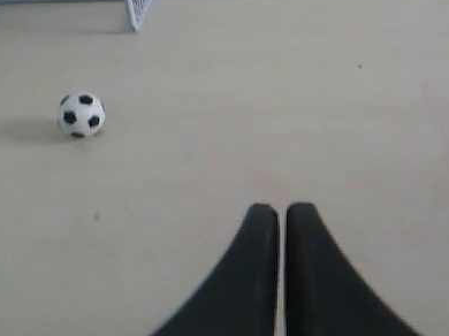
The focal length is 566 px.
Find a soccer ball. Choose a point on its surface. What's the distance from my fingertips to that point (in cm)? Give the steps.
Where the fingertips would meet: at (285, 242), depth: about 12.0 cm
Soccer ball: at (81, 113), depth: about 43.7 cm
Forward = object depth - fingertip depth = 43.7 - 12.0 = 31.7 cm
Right of the fingertips: about -15.8 cm
Down from the fingertips: about -1.5 cm
Straight-line distance = sqrt(forward^2 + right^2 + down^2) = sqrt(31.7^2 + (-15.8)^2 + (-1.5)^2) = 35.5 cm
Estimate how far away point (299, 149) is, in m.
0.435
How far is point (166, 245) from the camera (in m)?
0.362
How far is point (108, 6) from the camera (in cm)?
66.7
